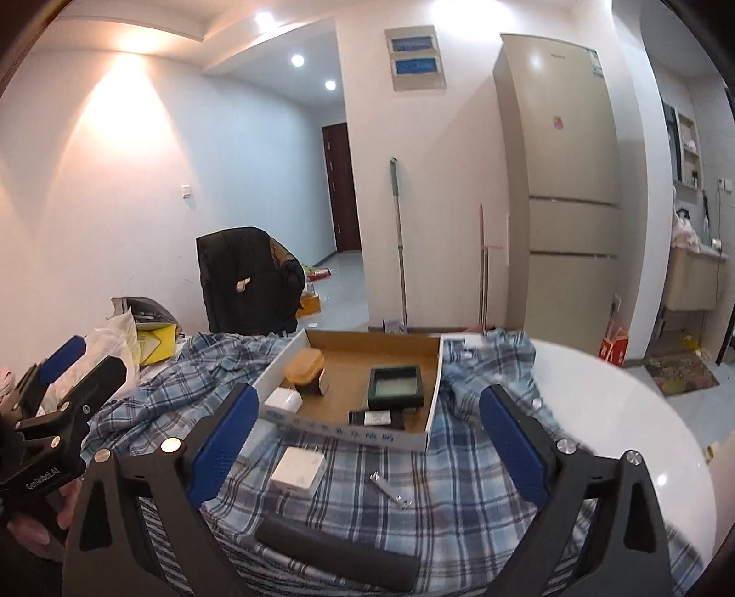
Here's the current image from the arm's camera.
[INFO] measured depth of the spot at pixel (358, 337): 46 centimeters.
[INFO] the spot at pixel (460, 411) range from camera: 32 centimeters.
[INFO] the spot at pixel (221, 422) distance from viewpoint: 8 centimeters.
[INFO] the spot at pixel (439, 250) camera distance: 169 centimeters.
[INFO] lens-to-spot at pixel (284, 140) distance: 300 centimeters.
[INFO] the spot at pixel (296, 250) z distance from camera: 348 centimeters.
